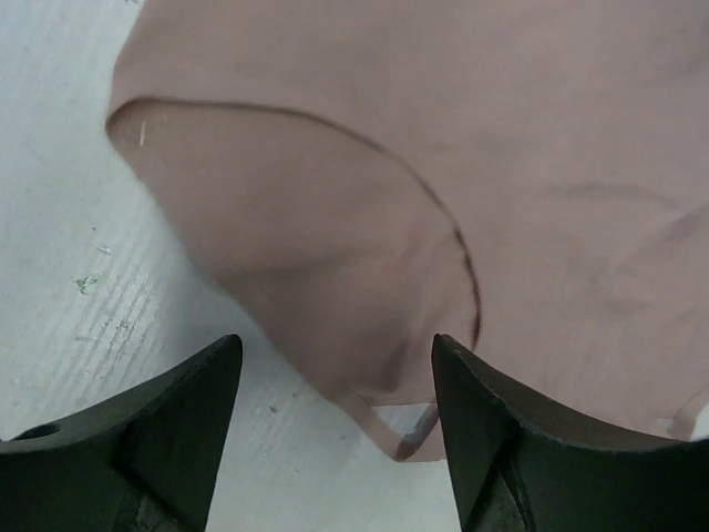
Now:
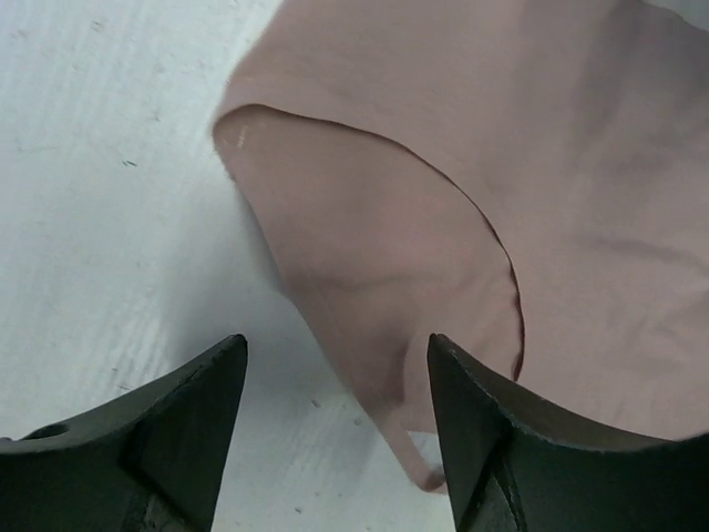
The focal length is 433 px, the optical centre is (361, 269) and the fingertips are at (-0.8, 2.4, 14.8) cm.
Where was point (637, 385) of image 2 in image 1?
[604, 329]
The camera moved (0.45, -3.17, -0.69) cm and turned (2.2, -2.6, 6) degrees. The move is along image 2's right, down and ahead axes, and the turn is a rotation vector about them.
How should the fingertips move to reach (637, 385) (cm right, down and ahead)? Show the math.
Match in image 1: (604, 329)
Lens distortion: small
Without the rotation = (604, 329) rotated by (-2.2, 2.6, -6) degrees = (638, 320)
Disparity in y = 320 - 385 = -65 px
Pixels from centre = 320 - 269 = 51 px
Depth = (focal length * move down - pixels from centre * move ahead) / disparity = (433 * (-3.17) - 51 * (-0.69)) / (-65) = (-1372.61 - (-35.19)) / (-65) = -1337.42 / (-65) = 20.6 cm
Right of the camera = (x - centre x) * depth / focal length = (637 - 361) * 20.6 / 433 = 13.1 cm
Down from the camera = (y - centre y) * depth / focal length = (385 - 269) * 20.6 / 433 = 5.5 cm
Offset = (right, down, depth) - fingertips = (13.1, 5.5, 20.6) - (-0.8, 2.4, 14.8) = (13.9, 3.1, 5.8) cm
Between the fingers? no
